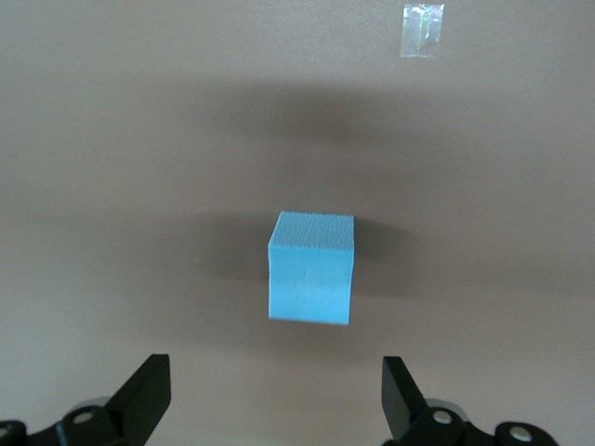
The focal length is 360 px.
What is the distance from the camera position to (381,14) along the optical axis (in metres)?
0.23

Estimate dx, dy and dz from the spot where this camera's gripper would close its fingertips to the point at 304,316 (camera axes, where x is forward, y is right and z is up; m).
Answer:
(0.107, 0.013, -0.005)

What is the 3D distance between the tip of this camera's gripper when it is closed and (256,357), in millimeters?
230

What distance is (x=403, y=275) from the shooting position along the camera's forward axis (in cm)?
31.7

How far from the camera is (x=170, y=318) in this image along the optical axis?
367 millimetres

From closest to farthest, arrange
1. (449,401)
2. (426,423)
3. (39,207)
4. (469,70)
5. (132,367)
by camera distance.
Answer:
(426,423) < (469,70) < (39,207) < (449,401) < (132,367)

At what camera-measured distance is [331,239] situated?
262 mm

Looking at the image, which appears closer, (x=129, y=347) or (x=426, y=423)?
(x=426, y=423)

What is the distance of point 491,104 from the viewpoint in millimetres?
249

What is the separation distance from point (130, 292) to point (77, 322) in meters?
0.08

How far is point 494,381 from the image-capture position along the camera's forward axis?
0.36 metres

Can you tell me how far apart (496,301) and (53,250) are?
16.38 inches

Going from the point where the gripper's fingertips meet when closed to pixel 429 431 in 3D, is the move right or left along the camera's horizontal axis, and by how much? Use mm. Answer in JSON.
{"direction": "right", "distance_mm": 45}

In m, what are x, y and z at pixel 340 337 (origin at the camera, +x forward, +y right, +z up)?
(0.356, 0.040, -0.109)

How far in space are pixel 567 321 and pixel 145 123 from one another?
400 mm

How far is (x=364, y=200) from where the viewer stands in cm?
29.0

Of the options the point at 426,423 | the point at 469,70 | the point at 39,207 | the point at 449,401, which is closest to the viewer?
the point at 426,423

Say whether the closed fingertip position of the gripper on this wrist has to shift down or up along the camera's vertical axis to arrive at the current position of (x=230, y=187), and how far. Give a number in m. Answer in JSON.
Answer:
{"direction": "up", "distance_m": 0.095}

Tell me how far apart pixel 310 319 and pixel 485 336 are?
0.18 meters

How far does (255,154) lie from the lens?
283 millimetres

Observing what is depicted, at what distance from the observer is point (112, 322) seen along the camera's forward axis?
0.38 meters

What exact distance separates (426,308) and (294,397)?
7.19 inches

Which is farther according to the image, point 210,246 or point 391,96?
point 210,246

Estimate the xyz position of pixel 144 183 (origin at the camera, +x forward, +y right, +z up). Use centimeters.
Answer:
(30.3, -13.1, 3.7)

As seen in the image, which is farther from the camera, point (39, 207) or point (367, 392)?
point (367, 392)

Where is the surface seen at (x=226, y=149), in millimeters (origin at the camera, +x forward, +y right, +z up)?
(283, -58, 61)

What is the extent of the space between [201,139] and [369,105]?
0.13 metres
